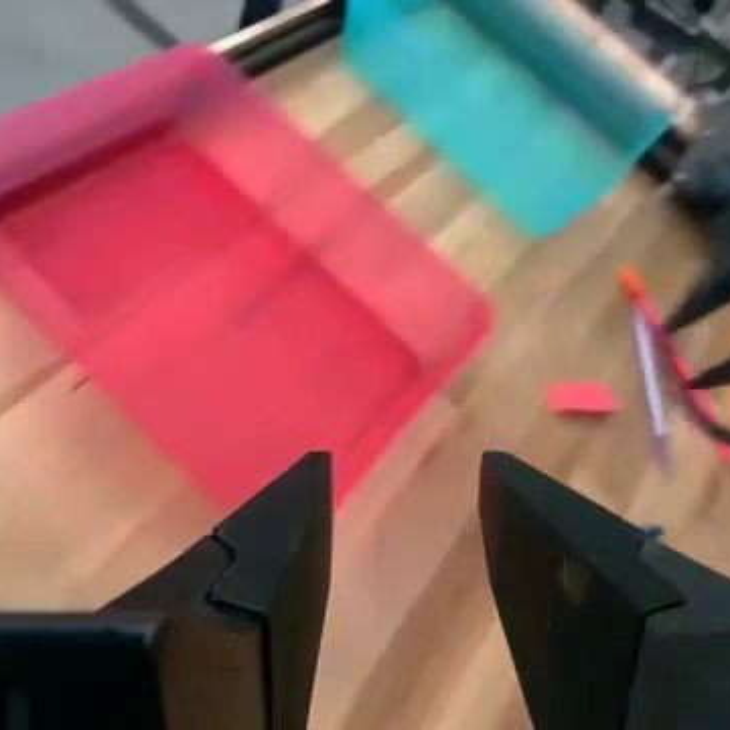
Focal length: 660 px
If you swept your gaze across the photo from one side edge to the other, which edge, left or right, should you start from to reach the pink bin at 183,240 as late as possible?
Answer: right
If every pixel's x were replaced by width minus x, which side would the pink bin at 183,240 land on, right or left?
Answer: right
